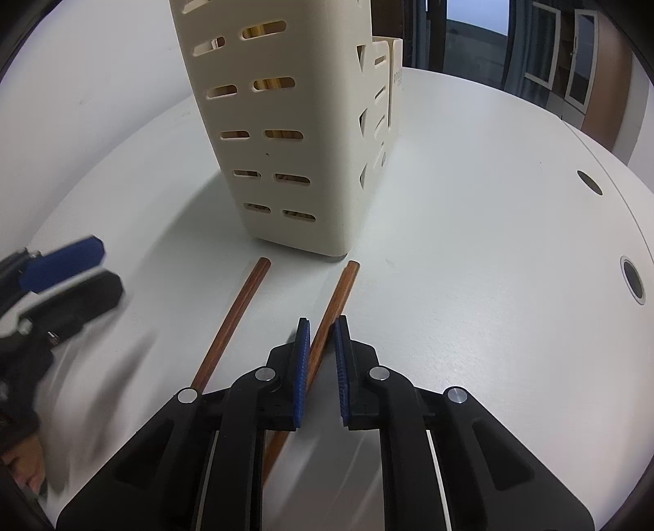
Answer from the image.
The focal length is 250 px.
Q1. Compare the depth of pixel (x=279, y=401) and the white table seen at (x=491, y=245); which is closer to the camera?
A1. pixel (x=279, y=401)

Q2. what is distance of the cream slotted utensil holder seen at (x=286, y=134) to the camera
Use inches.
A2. 4 in

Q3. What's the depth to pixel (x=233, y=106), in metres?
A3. 0.09 m

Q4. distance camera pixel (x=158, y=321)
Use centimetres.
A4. 15 cm

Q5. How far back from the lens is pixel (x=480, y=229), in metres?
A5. 0.17 m

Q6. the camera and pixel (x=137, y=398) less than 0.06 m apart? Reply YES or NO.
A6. NO

